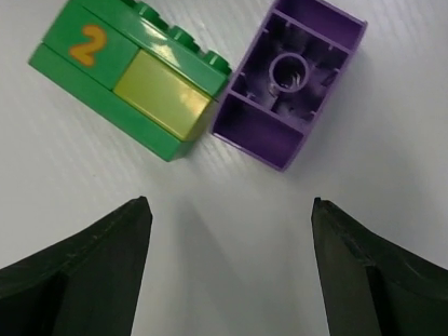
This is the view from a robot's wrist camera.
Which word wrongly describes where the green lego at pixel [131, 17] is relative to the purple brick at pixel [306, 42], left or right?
right
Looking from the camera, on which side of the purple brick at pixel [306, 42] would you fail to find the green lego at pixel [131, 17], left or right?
right
